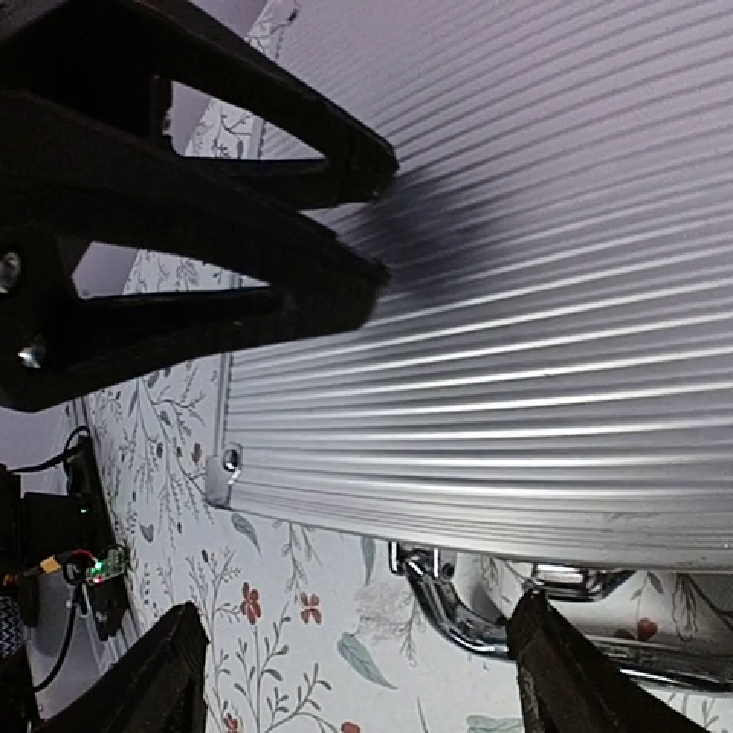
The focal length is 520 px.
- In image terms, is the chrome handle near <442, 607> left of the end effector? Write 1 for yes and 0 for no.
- 0
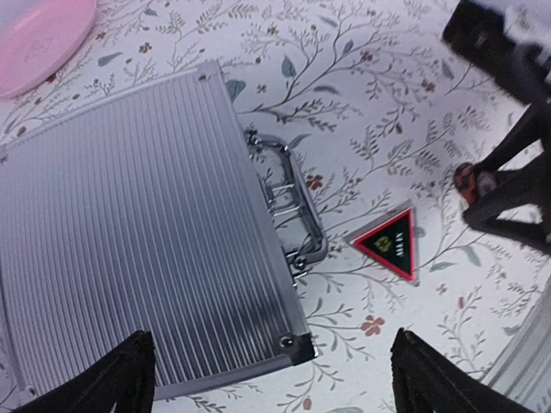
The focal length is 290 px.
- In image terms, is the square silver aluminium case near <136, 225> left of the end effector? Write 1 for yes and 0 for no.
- 1
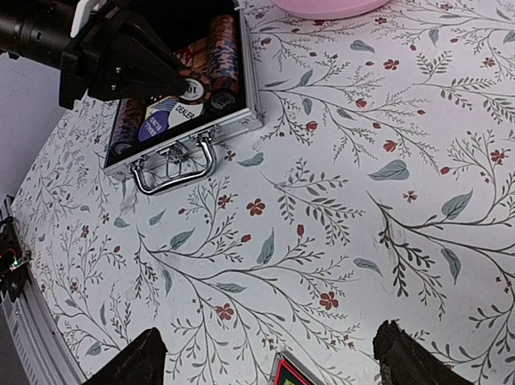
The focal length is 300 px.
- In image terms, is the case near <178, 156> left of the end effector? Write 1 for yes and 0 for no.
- 1
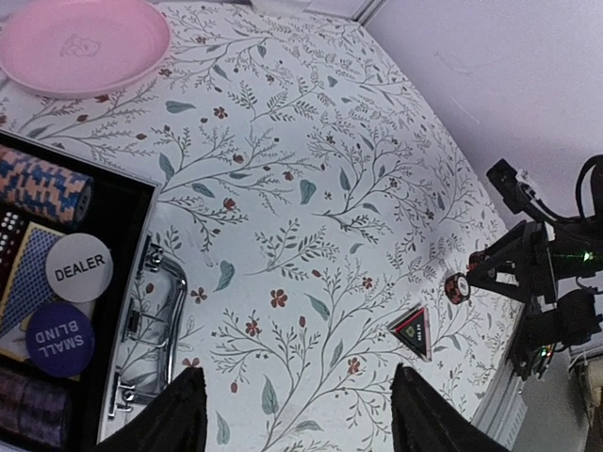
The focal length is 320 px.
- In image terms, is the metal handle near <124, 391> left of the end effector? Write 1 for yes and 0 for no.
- 1
